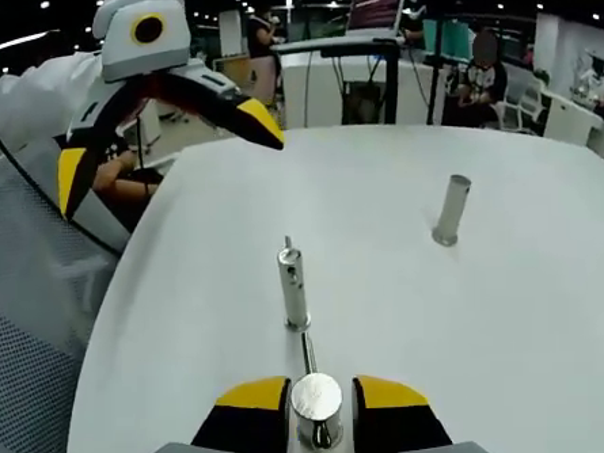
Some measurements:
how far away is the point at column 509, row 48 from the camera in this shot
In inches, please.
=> 125.6 in
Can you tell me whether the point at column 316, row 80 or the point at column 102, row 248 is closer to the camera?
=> the point at column 102, row 248
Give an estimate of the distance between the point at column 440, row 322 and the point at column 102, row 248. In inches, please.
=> 13.1 in
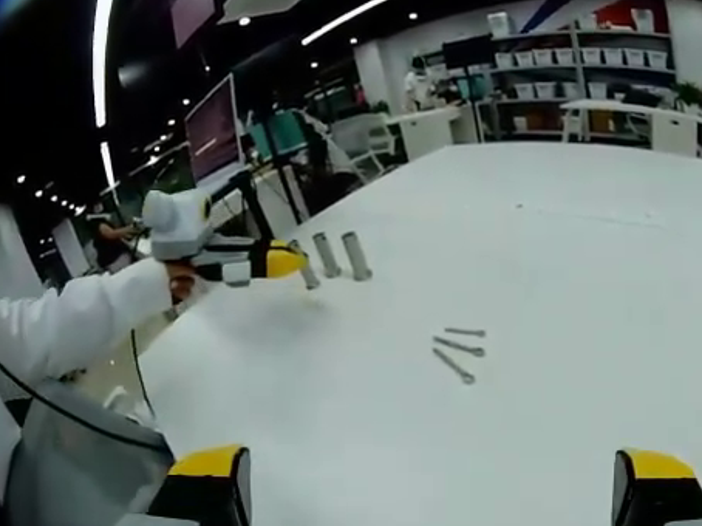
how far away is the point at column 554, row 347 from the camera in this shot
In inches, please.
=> 9.0 in
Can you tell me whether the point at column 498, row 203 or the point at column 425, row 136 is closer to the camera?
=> the point at column 498, row 203
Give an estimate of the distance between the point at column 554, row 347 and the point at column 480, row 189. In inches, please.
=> 18.1 in
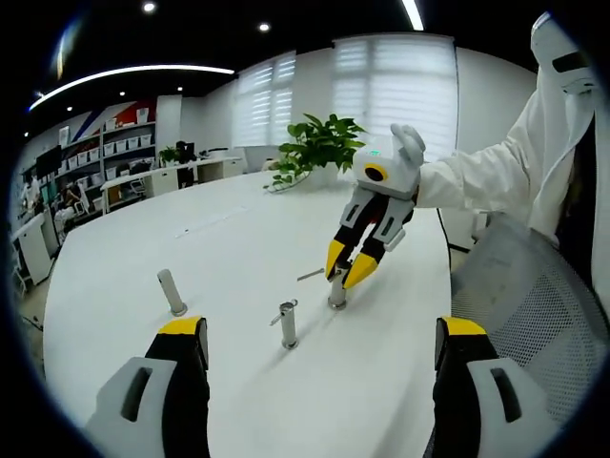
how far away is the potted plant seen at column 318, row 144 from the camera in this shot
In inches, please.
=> 30.5 in
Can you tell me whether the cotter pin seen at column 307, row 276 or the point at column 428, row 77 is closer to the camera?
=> the cotter pin seen at column 307, row 276
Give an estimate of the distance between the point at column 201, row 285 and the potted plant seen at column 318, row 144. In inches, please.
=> 27.5 in
